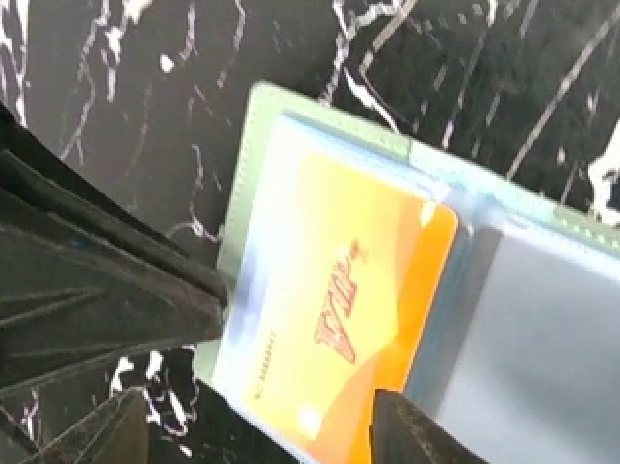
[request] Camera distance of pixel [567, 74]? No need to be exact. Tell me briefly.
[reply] Somewhere near 19 cm.
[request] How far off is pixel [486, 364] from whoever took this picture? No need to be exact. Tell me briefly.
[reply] The depth is 19 cm.
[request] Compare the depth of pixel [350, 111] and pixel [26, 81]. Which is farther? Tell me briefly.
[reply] Pixel [26, 81], I'd say.
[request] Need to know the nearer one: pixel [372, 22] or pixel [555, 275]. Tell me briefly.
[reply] It's pixel [555, 275].
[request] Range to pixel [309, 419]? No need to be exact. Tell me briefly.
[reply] It's roughly 23 cm from the lens.
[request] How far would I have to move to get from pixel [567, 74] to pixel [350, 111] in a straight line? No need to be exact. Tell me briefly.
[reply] roughly 6 cm
